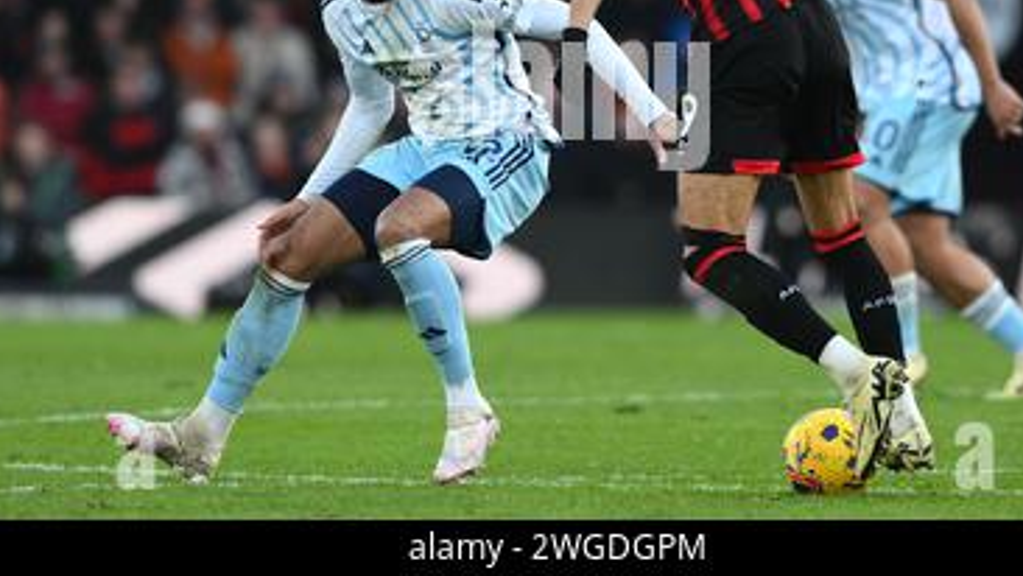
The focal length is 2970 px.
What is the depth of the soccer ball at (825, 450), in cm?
847.7
